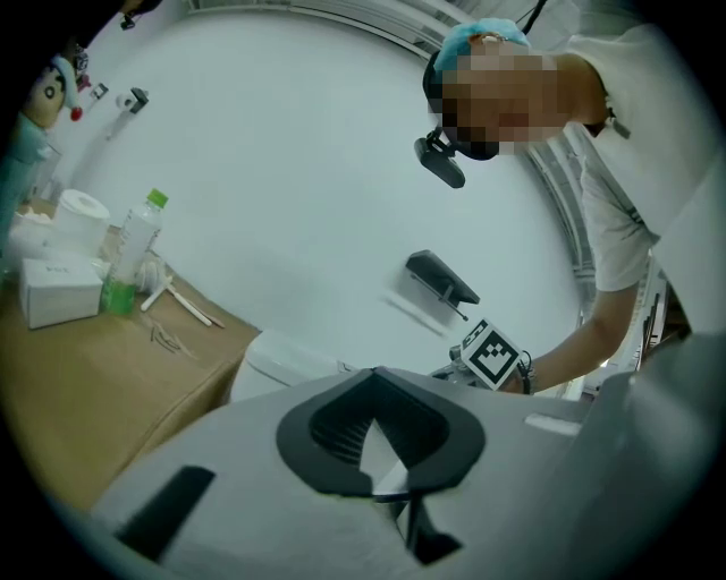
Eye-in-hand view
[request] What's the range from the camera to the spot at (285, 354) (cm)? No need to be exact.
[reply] 24 cm.
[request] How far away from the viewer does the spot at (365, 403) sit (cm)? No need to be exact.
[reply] 9 cm.
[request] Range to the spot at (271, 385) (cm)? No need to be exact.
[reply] 21 cm.
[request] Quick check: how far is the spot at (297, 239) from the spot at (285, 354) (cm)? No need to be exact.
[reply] 32 cm.
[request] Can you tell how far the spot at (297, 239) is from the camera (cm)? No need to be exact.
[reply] 45 cm.
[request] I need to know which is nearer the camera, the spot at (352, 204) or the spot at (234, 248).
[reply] The spot at (234, 248).
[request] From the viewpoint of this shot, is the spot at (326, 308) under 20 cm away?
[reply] No.
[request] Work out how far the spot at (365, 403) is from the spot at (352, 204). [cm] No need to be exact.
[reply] 52 cm.
